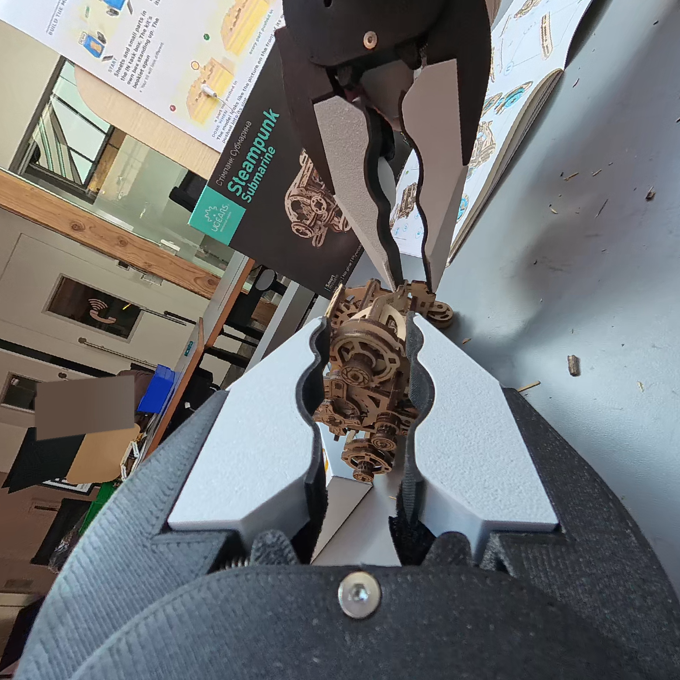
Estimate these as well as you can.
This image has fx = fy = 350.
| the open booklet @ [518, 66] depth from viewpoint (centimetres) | 28 |
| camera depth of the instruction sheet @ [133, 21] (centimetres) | 42 |
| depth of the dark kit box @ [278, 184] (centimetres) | 36 |
